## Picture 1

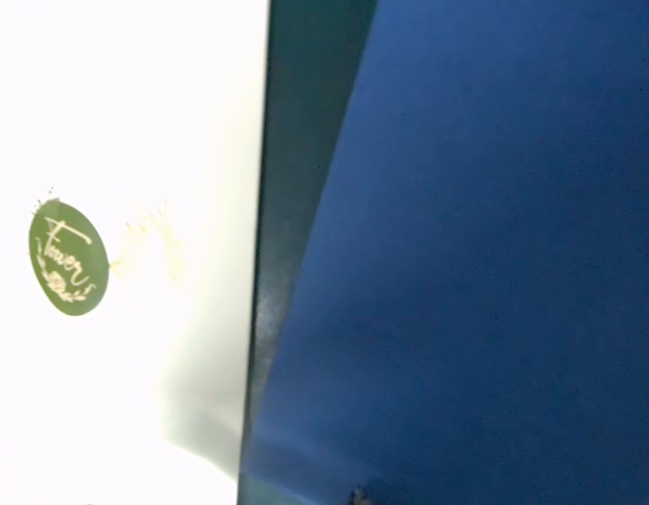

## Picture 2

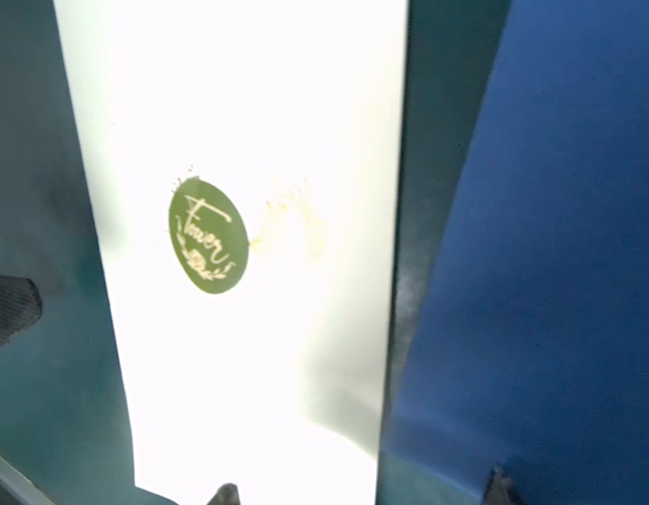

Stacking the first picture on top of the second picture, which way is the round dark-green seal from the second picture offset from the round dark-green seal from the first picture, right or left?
right

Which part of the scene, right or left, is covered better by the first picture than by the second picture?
right

